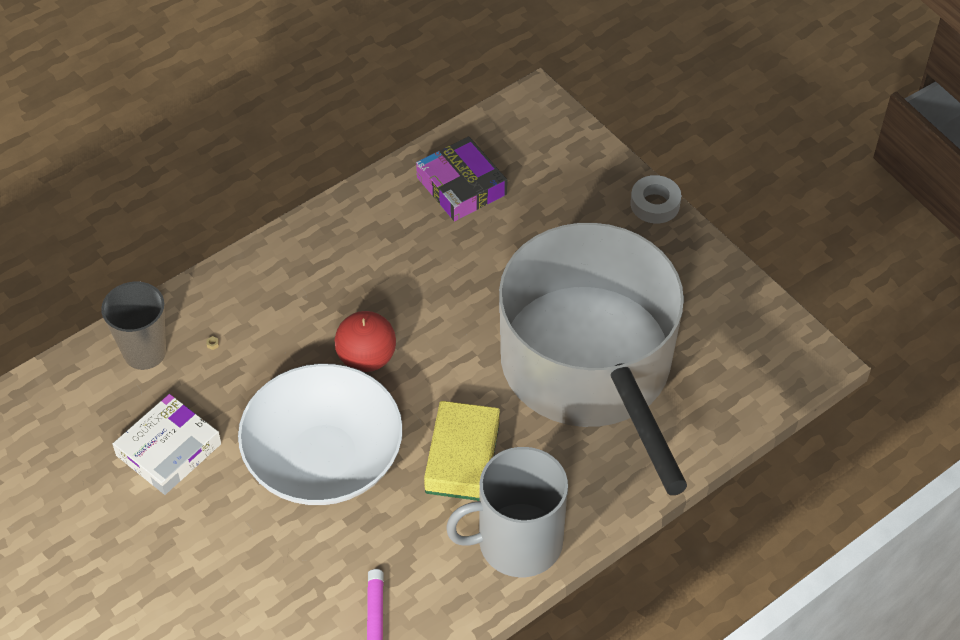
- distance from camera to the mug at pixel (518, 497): 188 cm
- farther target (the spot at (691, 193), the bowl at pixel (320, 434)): the spot at (691, 193)
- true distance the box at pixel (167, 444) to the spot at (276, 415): 12 cm
